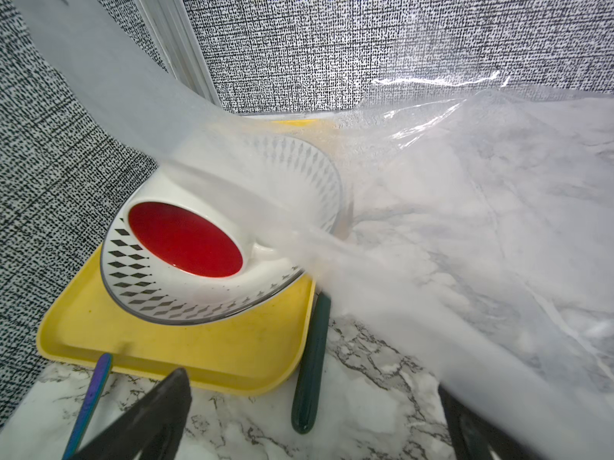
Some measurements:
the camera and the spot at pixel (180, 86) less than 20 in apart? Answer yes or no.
yes
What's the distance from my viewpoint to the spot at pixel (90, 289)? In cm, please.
It's roughly 23.9 cm from the lens.
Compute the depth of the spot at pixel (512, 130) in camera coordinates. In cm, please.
The depth is 28.3 cm.
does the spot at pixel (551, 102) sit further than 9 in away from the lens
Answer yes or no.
yes
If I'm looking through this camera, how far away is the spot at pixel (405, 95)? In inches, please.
Around 14.4 in.
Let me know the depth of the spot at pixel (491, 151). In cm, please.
Its depth is about 26.6 cm.
